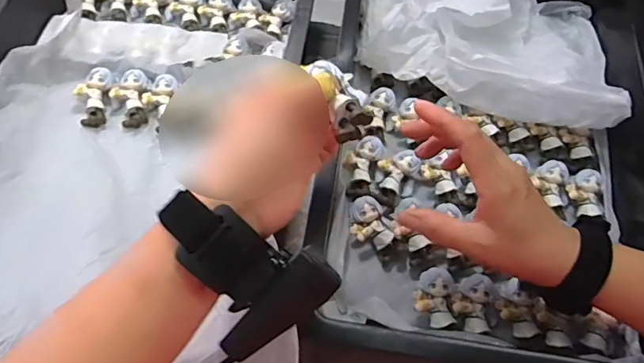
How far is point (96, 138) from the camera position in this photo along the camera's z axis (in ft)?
1.610

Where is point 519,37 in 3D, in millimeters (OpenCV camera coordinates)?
(212, -154, 510)

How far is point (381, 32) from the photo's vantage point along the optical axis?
0.482m

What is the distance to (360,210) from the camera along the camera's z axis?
0.453m

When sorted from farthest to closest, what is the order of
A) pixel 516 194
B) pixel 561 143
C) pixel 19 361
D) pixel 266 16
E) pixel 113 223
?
pixel 266 16, pixel 561 143, pixel 113 223, pixel 516 194, pixel 19 361

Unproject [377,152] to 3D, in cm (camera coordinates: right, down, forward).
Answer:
(5.5, -3.0, 47.6)

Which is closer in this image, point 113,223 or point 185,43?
point 113,223

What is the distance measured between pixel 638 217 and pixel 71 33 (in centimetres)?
59.4

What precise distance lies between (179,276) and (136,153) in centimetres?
28.1

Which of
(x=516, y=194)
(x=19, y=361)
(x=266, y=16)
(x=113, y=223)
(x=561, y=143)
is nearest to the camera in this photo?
(x=19, y=361)

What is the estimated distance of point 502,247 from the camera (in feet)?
1.057

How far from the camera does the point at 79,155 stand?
0.477 meters

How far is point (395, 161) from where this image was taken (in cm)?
48.0

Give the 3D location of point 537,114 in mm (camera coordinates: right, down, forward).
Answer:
(212, -66, 471)

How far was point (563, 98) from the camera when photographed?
443 mm

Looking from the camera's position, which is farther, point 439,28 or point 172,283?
point 439,28

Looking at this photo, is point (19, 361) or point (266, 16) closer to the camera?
point (19, 361)

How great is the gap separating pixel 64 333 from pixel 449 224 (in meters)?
0.235

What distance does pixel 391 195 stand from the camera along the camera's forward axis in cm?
46.8

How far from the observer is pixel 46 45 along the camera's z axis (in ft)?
1.641

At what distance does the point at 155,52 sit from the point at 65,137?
0.127 meters

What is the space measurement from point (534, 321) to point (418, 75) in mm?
254

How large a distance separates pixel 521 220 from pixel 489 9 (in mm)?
268
